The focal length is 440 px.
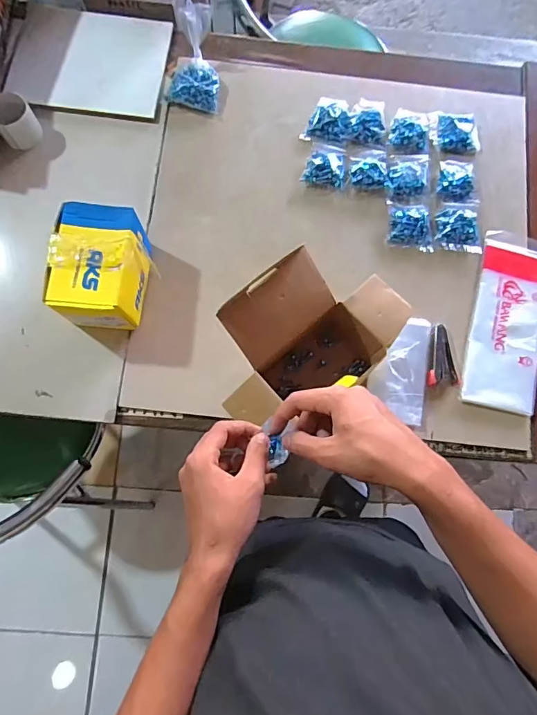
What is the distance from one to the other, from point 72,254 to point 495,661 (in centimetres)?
60.3

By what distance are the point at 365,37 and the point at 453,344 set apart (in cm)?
95.2

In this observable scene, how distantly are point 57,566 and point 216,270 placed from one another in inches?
58.93

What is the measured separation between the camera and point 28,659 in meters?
1.481

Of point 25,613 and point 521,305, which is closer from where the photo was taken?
point 521,305

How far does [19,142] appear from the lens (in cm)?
69.6

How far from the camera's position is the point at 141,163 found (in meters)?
0.715

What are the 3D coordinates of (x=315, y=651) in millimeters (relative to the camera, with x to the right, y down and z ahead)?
(31, 195, 294)

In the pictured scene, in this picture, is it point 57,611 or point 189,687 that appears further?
point 57,611

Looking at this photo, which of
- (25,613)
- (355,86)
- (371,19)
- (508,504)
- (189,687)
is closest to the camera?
(189,687)

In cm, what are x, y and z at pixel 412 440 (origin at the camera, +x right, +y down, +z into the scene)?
(12.2, 7.1, 37.5)

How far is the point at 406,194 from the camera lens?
70.7 centimetres

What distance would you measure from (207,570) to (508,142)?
0.803 m

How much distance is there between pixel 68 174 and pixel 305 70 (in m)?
0.437

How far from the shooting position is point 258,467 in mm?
423

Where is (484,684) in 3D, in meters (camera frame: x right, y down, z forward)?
(0.130, 0.197, 0.267)

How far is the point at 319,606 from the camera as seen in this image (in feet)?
1.078

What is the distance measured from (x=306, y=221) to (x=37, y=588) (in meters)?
1.591

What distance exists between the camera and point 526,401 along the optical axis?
649mm

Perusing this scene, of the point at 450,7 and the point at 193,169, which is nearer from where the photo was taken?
the point at 193,169

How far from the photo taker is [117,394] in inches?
25.13

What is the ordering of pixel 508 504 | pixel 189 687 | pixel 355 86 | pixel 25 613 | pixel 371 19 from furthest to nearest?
pixel 371 19 → pixel 25 613 → pixel 508 504 → pixel 355 86 → pixel 189 687

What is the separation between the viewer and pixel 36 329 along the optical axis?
650mm
